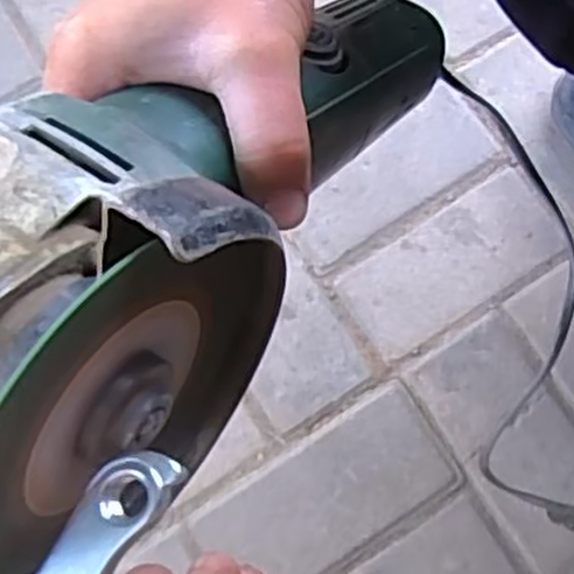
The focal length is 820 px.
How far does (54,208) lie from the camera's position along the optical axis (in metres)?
0.213

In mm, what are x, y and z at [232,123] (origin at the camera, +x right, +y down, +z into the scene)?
(-15, -49, 250)

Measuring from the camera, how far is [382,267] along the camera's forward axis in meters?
0.683

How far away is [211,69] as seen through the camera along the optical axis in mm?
251

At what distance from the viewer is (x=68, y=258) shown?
210 mm

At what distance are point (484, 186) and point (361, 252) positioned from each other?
120 mm

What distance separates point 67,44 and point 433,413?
45.1cm

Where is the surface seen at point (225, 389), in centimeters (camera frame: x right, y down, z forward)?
(-1.8, 3.1, 26.2)

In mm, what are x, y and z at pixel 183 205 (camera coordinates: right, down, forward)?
(-21, -18, 181)

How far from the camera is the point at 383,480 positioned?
633 millimetres

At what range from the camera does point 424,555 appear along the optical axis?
0.616 m

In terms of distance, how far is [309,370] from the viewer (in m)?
0.669

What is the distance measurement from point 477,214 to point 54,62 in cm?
47.6

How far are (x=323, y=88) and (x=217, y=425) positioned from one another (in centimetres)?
12.4

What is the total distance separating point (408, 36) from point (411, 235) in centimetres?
34.7

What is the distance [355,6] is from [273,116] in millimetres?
127

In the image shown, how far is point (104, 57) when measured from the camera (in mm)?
259

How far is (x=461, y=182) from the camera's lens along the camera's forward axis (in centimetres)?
69.0
